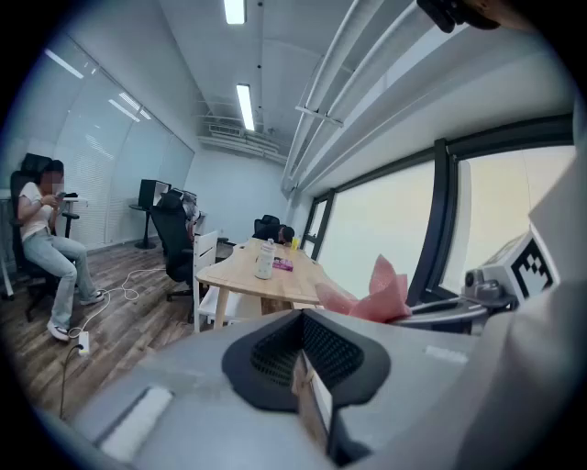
What's the distance between the surface at x=291, y=111 and the surface at x=368, y=230 in centimetres? -> Straight line: 265 cm.
By what amount is the surface at x=256, y=207 deeper than the surface at x=277, y=128 in centimetres? -> That's about 107 cm.
Could you check which is nearer to the camera, the surface at x=368, y=230 or the surface at x=312, y=304? -> The surface at x=312, y=304, it seems.
What's the camera depth reading for the surface at x=291, y=111 in centimetres? -> Roughly 213 cm from the viewpoint.
Which is nearest the camera out of the surface at x=229, y=313 and the surface at x=206, y=212? -> It looks like the surface at x=229, y=313 is nearer.
Tell me the distance between the surface at x=277, y=128 and the surface at x=206, y=212. Measure in centimetres. -> Around 292 cm.
